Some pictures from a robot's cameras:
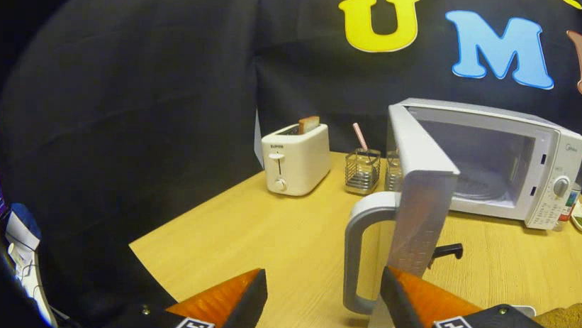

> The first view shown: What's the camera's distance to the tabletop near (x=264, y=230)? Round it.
Around 46 cm
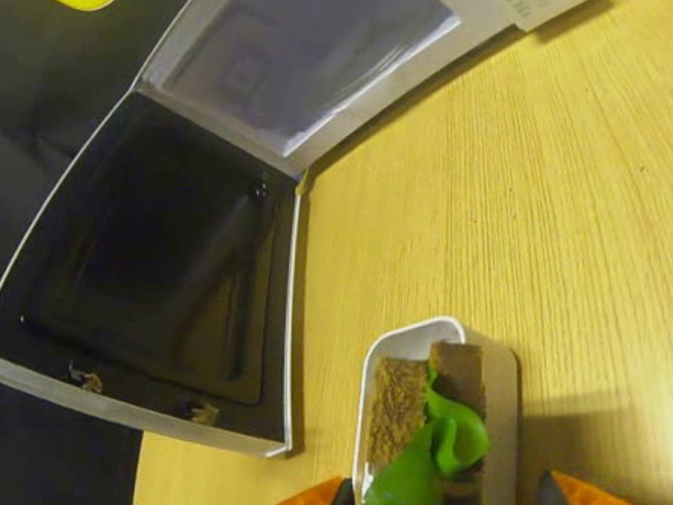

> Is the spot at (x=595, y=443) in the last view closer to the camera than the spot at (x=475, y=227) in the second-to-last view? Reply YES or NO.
YES
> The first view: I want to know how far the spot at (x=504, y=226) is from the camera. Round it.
Around 31 cm
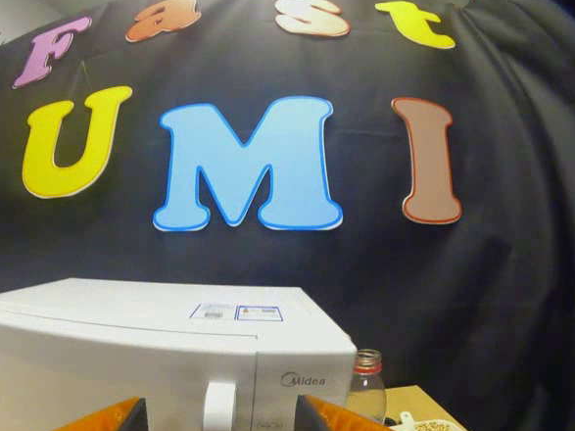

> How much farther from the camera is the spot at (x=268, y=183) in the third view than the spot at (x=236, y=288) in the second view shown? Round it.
19 cm
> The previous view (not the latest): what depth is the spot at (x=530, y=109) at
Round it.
Around 33 cm
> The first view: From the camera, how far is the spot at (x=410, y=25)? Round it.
Around 59 cm
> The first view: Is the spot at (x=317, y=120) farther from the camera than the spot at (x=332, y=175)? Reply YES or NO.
NO
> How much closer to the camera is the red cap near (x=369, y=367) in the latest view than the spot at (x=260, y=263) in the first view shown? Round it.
11 cm
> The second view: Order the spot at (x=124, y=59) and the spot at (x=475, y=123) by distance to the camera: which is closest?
The spot at (x=475, y=123)
